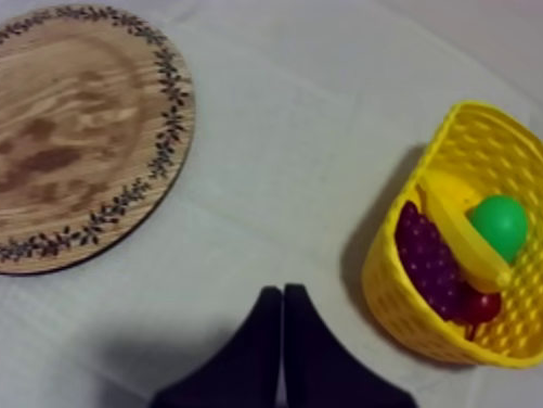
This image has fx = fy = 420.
Give me the range from the camera to the point at x=129, y=371. Tell me briefly. Estimated at 290 mm.
what is distance of the point at x=469, y=234 to the camera
Tell me briefly. 333 mm or so.
What distance is the banana located at x=459, y=233 from the camera at? Tell me briefly. Looks like 334 mm.
Please report the distance between the lens and the point at x=271, y=54. Tell me briefly. Its depth is about 437 mm.
The small red fruit located at x=482, y=306 vs the point at x=130, y=37: is the first one nearer the camera? True or false? True.
Compute the norm of the vector from the round green fruit located at x=499, y=221 to the banana located at x=459, y=233. Tell me briefly. It comes to 55 mm.
What is the distance between the camera and the round green fruit located at x=499, y=221? Tell me briefly. Depth: 352 mm.
